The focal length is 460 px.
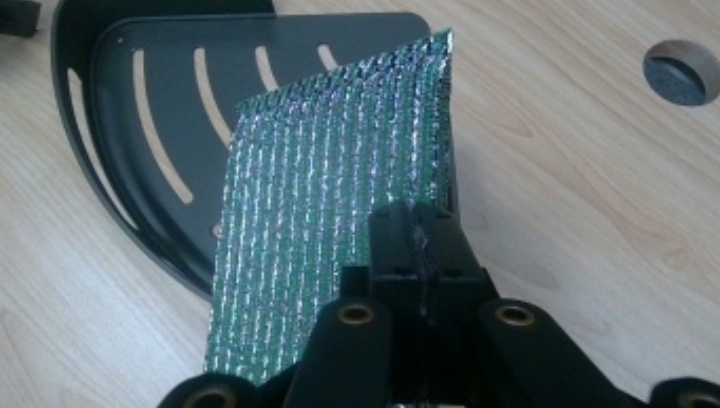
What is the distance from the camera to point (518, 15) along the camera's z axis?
30.8 cm

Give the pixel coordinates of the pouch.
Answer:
(332,220)

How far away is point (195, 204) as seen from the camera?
26.7 centimetres

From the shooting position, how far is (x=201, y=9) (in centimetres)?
30.5

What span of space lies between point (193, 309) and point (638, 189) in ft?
0.861

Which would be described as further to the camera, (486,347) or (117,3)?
(117,3)

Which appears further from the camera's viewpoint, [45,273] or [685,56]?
[685,56]

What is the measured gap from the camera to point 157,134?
0.929 feet

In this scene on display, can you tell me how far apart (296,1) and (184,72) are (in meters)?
0.089

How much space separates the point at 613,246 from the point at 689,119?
3.93 inches

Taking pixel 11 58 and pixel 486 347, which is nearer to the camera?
pixel 486 347

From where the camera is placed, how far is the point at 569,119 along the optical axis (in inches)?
11.10

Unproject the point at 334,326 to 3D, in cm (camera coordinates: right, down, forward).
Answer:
(-0.4, 1.9, 6.9)

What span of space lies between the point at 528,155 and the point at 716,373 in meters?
0.150

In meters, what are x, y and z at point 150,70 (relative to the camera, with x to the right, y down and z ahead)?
(-0.134, -0.085, 0.298)

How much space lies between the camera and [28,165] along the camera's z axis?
0.279 m

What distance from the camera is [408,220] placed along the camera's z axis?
0.345 ft

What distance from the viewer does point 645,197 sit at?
0.866 ft

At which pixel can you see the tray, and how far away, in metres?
[169, 106], 0.289 metres
